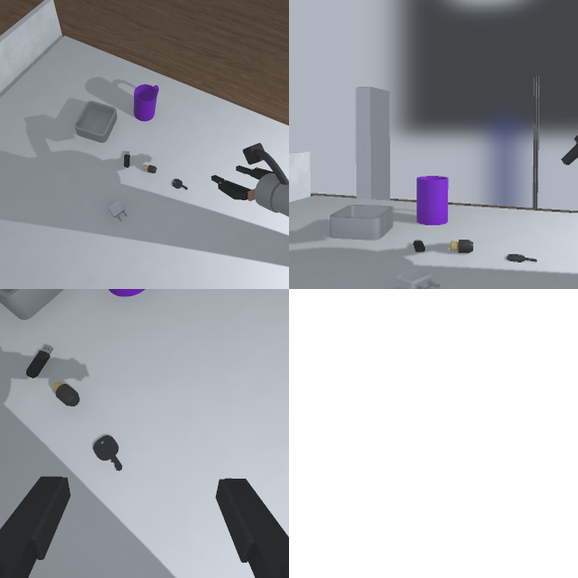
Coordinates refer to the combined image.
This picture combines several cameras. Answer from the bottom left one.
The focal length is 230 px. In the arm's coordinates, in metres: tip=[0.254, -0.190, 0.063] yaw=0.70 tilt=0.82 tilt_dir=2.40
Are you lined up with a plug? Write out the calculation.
Plug: pixel (66, 394)
Going straight down, the gripper lands at: (164, 506)
Offset right in the image: about -0.113 m
Offset up in the image: about 0.129 m
Image right, in the arm's axes = (cos(yaw), sin(yaw)) = (cos(0.70), sin(0.70)) = (0.765, 0.644)
Image up, in the arm's axes = (-sin(yaw), cos(yaw)) = (-0.644, 0.765)
Move = offset right * image right + offset up * image up = -0.113 * (0.765, 0.644) + 0.129 * (-0.644, 0.765) = (-0.170, 0.026) m
Target = tip + move = (0.254, -0.190) + (-0.170, 0.026) = (0.084, -0.164) m
Distance to move = sqrt((-0.170)^2 + 0.026^2) = 0.172 m
Lined up (within 0.02 m)? 0.172 >= 0.02, so no
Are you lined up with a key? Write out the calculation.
Key: pixel (108, 450)
Going straight down, the gripper lands at: (164, 506)
Offset right in the image: about -0.063 m
Offset up in the image: about 0.061 m
Image right, in the arm's axes = (cos(yaw), sin(yaw)) = (cos(0.70), sin(0.70)) = (0.765, 0.644)
Image up, in the arm's axes = (-sin(yaw), cos(yaw)) = (-0.644, 0.765)
Move = offset right * image right + offset up * image up = -0.063 * (0.765, 0.644) + 0.061 * (-0.644, 0.765) = (-0.087, 0.006) m
Target = tip + move = (0.254, -0.190) + (-0.087, 0.006) = (0.167, -0.184) m
Distance to move = sqrt((-0.087)^2 + 0.006^2) = 0.087 m
Lined up (within 0.02 m)? 0.087 >= 0.02, so no
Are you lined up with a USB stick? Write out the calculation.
USB stick: pixel (39, 361)
Going straight down, the gripper lands at: (164, 506)
Offset right in the image: about -0.166 m
Offset up in the image: about 0.191 m
Image right, in the arm's axes = (cos(yaw), sin(yaw)) = (cos(0.70), sin(0.70)) = (0.765, 0.644)
Image up, in the arm's axes = (-sin(yaw), cos(yaw)) = (-0.644, 0.765)
Move = offset right * image right + offset up * image up = -0.166 * (0.765, 0.644) + 0.191 * (-0.644, 0.765) = (-0.250, 0.039) m
Target = tip + move = (0.254, -0.190) + (-0.250, 0.039) = (0.004, -0.151) m
Distance to move = sqrt((-0.250)^2 + 0.039^2) = 0.253 m
Lined up (within 0.02 m)? 0.253 >= 0.02, so no
